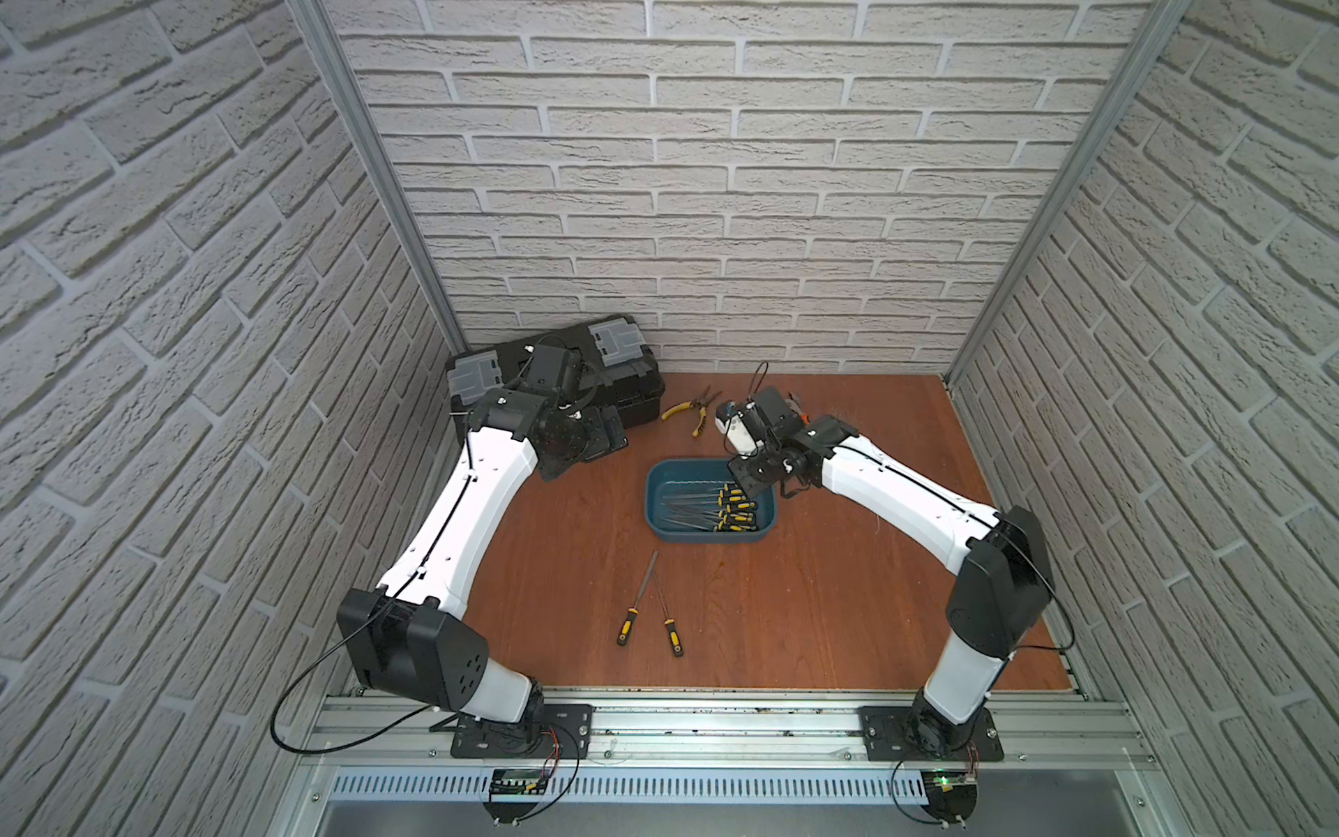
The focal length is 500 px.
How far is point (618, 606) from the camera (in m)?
0.879
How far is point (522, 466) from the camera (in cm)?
51.8
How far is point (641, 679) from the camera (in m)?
0.808
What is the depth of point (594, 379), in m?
0.986
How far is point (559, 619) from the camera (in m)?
0.869
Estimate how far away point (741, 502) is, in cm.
99.5
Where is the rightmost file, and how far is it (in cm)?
(729, 511), 98.1 cm
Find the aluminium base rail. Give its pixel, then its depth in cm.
(670, 750), 74.4 cm
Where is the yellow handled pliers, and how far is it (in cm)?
(702, 400), 116.9 cm
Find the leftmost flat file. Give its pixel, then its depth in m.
(625, 632), 0.838 m
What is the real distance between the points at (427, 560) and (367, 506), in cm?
54.3
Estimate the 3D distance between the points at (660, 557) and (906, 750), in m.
0.481
